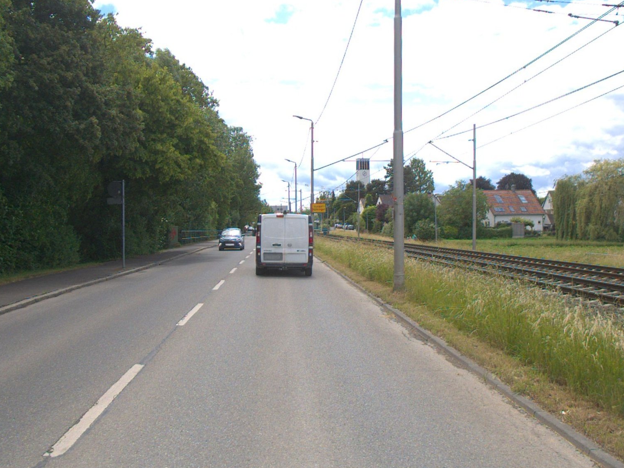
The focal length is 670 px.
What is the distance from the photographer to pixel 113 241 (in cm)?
3538

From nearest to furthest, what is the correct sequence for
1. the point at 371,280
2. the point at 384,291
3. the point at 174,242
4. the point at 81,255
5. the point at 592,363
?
the point at 592,363
the point at 384,291
the point at 371,280
the point at 81,255
the point at 174,242

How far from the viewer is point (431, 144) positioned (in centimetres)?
4731

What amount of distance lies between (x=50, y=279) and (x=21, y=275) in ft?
7.63

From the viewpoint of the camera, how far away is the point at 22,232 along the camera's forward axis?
844 inches

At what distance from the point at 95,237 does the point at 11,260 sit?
13.0 metres

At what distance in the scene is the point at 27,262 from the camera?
2287 cm

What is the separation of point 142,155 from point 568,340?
82.7ft

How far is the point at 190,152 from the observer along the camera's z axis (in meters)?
33.1

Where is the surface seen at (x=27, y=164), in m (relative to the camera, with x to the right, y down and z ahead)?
(-8.86, -2.07, 20.48)

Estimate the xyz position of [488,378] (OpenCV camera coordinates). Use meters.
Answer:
(1.85, 1.45, 7.11)

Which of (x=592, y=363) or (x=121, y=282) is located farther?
(x=121, y=282)

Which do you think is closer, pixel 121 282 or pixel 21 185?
pixel 121 282

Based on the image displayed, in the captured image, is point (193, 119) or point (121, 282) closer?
point (121, 282)

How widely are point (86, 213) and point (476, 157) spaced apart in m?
26.6

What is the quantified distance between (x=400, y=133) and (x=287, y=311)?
4.58 metres

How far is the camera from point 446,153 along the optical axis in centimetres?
4734

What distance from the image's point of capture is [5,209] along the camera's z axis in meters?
20.1

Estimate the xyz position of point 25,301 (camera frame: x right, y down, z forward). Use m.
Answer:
(-6.09, 1.38, 14.01)

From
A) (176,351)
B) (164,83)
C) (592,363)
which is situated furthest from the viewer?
(164,83)

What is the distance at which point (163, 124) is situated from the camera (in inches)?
1243

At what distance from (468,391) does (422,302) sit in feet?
21.4

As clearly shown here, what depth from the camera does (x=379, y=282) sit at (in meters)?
17.8
